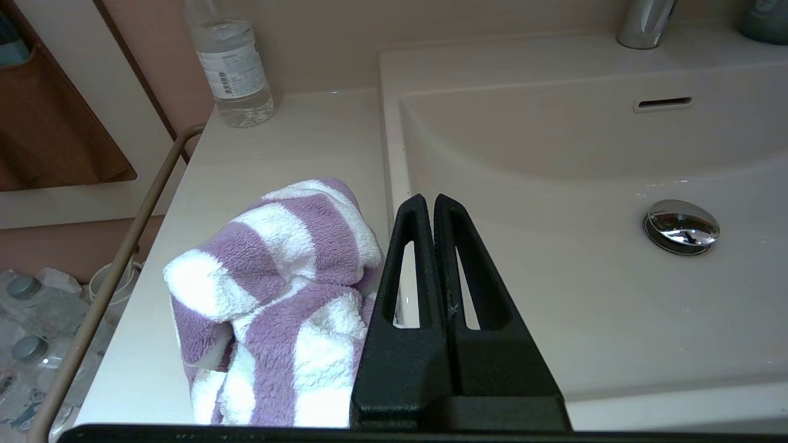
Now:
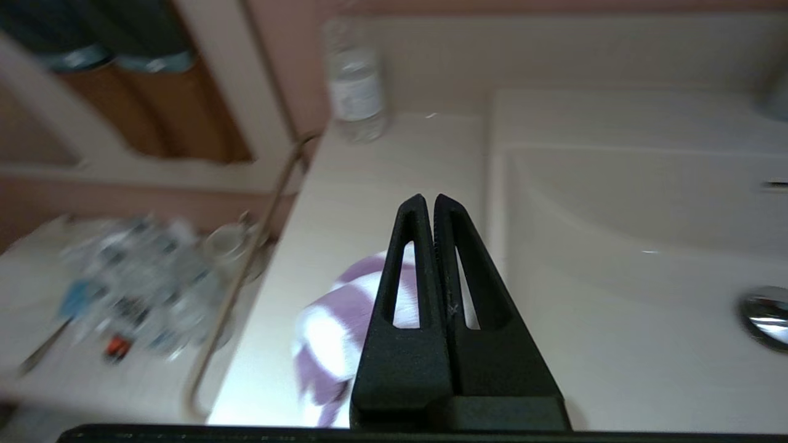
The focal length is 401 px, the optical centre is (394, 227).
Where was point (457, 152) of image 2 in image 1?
[352, 121]
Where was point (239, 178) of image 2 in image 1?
[121, 203]
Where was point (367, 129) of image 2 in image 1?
[253, 110]
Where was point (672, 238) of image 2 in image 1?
[573, 174]
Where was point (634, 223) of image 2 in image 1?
[536, 164]
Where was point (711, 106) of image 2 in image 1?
[583, 44]
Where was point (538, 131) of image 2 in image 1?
[429, 81]
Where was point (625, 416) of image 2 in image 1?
[561, 344]
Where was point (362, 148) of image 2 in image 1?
[249, 129]
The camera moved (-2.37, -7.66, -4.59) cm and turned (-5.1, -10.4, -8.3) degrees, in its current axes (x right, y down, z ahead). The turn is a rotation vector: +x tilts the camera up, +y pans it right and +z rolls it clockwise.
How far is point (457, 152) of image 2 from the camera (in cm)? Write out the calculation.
In image 1: (352, 121)
Lens distortion: small
With the camera's turn undone = (352, 121) rotated by (5.1, 10.4, 8.3) degrees = (444, 82)
Parallax in y = 82 - 152 = -70 px
Pixels from centre = 82 - 227 = -145 px
Depth = (focal length · move down - pixels from centre · move ahead) / parallax = (401 · (-7.66) - (-145) · (-4.59)) / (-70) = (-3071.66 - 665.55) / (-70) = -3737.21 / (-70) = 53.4 cm
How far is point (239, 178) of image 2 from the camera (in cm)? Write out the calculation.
In image 1: (121, 203)
Lens distortion: small
With the camera's turn undone = (121, 203) rotated by (5.1, 10.4, 8.3) degrees = (222, 140)
Parallax in y = 140 - 178 = -38 px
Pixels from centre = 140 - 227 = -87 px
Depth = (focal length · move down - pixels from centre · move ahead) / parallax = (401 · (-7.66) - (-87) · (-4.59)) / (-38) = (-3071.66 - 399.33) / (-38) = -3470.99 / (-38) = 91.3 cm
